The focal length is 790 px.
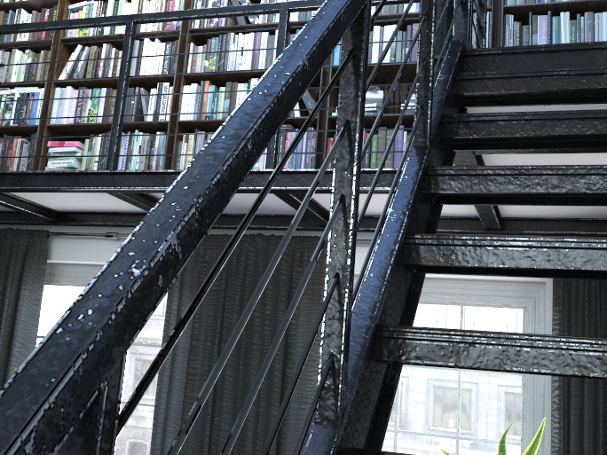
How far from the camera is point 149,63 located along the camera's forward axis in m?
4.66

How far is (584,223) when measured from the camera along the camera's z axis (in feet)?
12.9

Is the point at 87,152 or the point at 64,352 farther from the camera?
the point at 87,152

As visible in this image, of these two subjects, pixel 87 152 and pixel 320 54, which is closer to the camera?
pixel 320 54

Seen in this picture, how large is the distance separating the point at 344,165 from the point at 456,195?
69 centimetres

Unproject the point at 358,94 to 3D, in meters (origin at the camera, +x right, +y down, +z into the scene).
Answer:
(0.07, -0.18, 1.06)

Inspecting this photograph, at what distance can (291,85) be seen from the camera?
781 millimetres

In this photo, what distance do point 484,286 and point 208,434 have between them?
1.66m

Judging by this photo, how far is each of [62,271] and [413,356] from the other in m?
4.19

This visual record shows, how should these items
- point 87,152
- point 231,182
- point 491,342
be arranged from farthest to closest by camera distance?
point 87,152
point 491,342
point 231,182

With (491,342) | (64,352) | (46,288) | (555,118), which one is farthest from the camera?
(46,288)

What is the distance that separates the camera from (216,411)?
14.0 ft

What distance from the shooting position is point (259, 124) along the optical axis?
70cm

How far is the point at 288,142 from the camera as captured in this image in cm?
429

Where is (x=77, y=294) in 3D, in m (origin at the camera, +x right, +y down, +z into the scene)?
(-1.43, 0.43, 4.96)

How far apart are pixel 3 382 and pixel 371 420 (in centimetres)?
403

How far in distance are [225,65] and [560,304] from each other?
2229 mm

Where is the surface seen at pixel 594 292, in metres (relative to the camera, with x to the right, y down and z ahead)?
(1.39, 0.31, 3.82)

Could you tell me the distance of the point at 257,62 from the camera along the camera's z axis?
4437mm

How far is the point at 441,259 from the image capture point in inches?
54.1

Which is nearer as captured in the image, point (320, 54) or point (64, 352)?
point (64, 352)

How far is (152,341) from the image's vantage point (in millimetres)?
4732

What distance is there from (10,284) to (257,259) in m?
1.65
